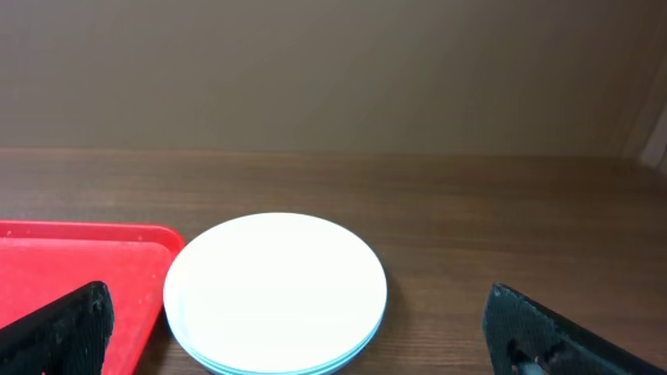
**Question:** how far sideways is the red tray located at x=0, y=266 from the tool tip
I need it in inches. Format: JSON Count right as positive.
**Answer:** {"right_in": -11.4}

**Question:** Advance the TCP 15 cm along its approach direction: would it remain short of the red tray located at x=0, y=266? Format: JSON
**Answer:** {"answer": true}

